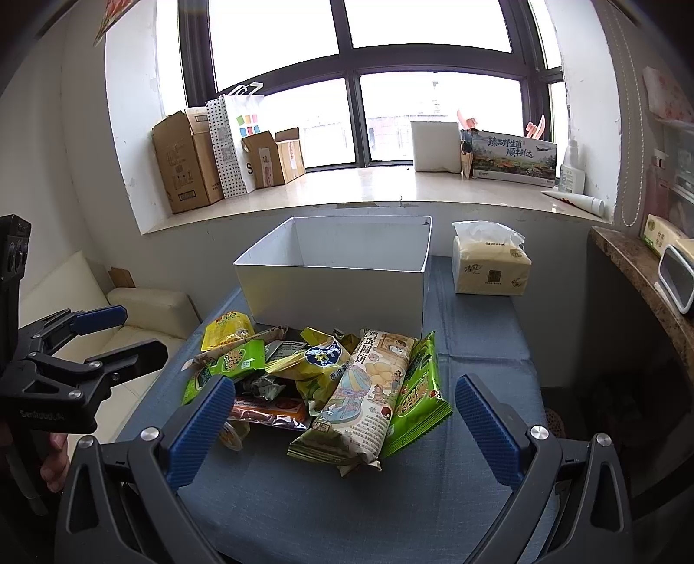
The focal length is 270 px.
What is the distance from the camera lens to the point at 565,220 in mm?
418

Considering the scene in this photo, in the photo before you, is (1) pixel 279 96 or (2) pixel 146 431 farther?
(1) pixel 279 96

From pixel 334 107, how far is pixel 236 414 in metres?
1.117

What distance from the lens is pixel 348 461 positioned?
0.190 m

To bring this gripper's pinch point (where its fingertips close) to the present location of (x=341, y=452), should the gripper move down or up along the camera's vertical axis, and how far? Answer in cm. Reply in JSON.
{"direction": "down", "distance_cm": 8.5}

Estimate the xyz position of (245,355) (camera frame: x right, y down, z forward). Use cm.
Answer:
(-12.4, 7.1, 32.3)

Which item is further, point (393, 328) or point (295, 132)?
point (295, 132)

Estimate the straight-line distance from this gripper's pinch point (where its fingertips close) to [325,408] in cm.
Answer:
10.1

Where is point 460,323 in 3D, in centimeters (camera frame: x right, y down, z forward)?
(18.5, 3.6, 38.6)

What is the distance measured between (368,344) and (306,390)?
83 millimetres

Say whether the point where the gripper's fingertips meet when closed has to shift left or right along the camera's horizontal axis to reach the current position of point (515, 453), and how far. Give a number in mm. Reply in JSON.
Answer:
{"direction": "right", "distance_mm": 51}

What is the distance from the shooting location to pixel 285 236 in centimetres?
52.7

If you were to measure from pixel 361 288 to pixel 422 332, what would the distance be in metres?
0.105

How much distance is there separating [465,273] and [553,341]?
0.484 m

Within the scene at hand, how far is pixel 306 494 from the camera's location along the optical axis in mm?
217

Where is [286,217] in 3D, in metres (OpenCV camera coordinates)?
(-0.131, -0.198, 0.608)

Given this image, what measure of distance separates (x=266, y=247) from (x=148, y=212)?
0.723 meters

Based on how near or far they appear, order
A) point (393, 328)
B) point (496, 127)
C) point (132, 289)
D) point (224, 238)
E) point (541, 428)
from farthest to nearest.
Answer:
point (132, 289)
point (496, 127)
point (224, 238)
point (393, 328)
point (541, 428)

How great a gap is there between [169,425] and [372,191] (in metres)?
0.642

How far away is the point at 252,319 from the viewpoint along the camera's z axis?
47.1 cm

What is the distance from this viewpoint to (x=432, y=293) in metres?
0.460

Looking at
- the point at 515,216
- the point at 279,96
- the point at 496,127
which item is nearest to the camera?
the point at 515,216

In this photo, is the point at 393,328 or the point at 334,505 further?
the point at 393,328

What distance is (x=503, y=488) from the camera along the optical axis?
0.181 m

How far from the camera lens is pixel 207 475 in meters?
0.234

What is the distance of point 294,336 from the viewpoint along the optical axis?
41.6 cm

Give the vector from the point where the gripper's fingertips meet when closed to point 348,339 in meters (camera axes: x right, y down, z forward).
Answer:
(0.007, 0.012, 0.207)
